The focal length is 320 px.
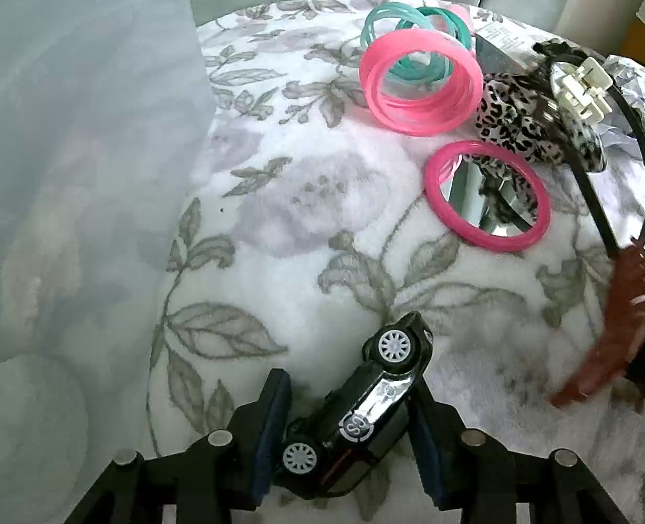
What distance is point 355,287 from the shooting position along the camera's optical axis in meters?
0.143

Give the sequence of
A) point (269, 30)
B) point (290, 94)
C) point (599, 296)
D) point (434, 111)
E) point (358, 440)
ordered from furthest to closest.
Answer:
1. point (269, 30)
2. point (290, 94)
3. point (434, 111)
4. point (599, 296)
5. point (358, 440)

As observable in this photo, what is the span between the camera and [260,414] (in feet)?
0.291

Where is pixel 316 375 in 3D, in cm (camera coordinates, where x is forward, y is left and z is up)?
(12.7, 0.3, -4.7)

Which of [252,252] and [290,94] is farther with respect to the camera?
[290,94]

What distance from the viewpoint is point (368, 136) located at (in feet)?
0.602

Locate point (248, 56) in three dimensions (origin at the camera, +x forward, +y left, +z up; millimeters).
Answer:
(241, 68, 185)

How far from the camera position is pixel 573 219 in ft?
0.494

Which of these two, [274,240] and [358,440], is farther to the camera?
[274,240]

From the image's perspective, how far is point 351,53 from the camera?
0.232 m

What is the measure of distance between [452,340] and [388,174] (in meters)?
0.093

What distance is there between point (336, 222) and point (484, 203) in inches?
3.19

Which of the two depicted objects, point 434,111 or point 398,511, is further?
point 434,111

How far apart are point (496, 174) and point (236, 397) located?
181mm

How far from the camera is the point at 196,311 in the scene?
0.472 feet

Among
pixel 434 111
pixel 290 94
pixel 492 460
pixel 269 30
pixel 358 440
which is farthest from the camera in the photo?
pixel 269 30

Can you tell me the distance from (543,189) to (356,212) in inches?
4.40

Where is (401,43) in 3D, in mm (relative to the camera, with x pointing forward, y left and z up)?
(136, -38, 115)

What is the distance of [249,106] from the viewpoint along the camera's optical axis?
20.5cm

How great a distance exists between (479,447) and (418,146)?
163 millimetres

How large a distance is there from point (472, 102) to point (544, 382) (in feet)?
0.489

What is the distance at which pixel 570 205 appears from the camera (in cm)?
15.5

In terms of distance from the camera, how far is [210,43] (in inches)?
10.43
